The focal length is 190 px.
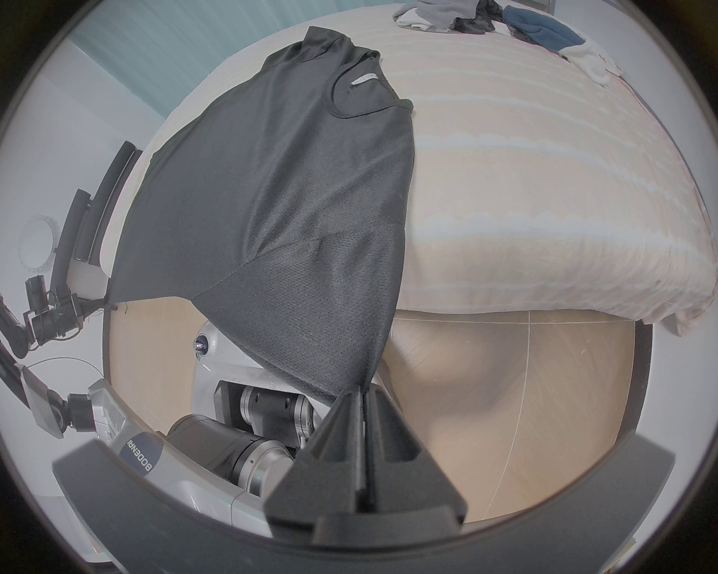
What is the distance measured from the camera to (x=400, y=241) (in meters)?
0.12

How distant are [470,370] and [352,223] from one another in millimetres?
502

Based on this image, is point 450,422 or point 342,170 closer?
point 342,170

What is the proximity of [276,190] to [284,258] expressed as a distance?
6.3 centimetres

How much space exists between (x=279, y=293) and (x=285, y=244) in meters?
0.04

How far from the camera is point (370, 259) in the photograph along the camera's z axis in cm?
12.0

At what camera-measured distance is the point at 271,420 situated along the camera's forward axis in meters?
0.34

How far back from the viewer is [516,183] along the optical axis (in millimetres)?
109

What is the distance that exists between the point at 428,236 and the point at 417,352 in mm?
425

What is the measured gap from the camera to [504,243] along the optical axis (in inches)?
4.72

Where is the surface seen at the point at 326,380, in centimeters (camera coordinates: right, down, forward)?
(-2.0, 5.8, 11.2)

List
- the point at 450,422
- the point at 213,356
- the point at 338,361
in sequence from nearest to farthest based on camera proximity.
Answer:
the point at 338,361, the point at 213,356, the point at 450,422

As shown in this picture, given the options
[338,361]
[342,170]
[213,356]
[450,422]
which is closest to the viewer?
[338,361]

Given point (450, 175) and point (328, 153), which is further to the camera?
point (328, 153)

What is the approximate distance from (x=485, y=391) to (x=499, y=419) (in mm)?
85

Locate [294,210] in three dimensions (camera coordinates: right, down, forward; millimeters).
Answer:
(-51, -60, 143)

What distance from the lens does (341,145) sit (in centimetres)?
14.2

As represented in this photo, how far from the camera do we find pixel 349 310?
0.384ft

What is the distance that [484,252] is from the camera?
0.13m

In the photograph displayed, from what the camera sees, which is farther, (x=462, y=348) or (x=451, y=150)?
(x=462, y=348)

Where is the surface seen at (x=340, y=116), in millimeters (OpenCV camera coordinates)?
(-17, -162, 147)

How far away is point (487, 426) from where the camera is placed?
1.219ft

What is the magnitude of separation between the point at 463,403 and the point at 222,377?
0.58 metres
